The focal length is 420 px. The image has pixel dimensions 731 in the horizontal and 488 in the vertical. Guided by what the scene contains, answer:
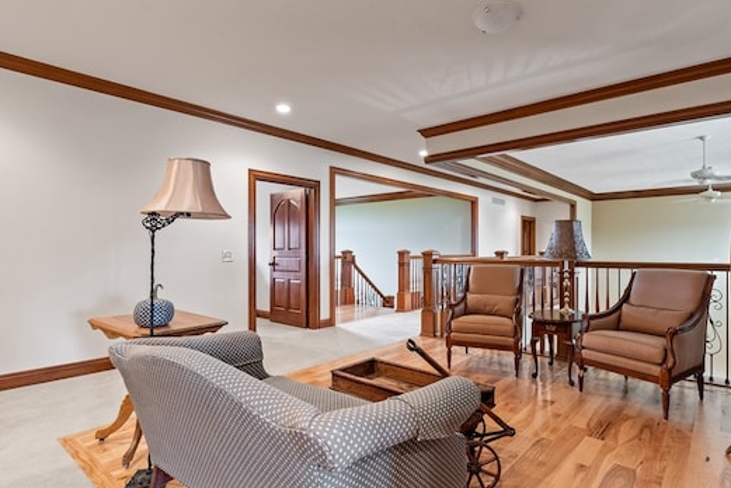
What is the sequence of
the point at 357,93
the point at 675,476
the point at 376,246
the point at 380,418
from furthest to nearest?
the point at 376,246, the point at 357,93, the point at 675,476, the point at 380,418

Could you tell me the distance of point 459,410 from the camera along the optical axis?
4.27 ft

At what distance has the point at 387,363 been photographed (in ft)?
8.10

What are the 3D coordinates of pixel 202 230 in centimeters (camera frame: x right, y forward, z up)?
(-165, 443, 13)

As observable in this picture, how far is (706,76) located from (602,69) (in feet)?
2.55

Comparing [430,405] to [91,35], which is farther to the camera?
[91,35]

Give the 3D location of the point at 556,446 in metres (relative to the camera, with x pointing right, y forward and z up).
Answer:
(1.07, 2.19, -1.13)

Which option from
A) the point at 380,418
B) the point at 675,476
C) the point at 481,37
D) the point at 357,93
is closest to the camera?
the point at 380,418

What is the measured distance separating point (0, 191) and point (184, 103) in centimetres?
163

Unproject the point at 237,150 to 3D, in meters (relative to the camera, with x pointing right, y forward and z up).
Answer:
(-1.36, 4.71, 1.00)

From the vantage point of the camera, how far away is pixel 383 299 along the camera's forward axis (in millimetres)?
8330

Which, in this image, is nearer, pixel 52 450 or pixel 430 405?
pixel 430 405

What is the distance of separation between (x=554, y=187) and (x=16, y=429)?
7924 millimetres

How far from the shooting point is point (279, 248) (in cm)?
612

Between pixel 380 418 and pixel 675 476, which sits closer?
pixel 380 418

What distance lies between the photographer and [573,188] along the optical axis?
8183 mm

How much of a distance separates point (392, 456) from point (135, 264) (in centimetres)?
351

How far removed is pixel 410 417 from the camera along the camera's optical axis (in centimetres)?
114

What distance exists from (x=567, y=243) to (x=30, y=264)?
14.2 ft

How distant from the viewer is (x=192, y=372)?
4.22 ft

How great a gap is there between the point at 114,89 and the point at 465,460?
4009mm

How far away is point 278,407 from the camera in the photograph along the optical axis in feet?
3.62

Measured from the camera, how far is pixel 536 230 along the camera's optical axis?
1040 cm
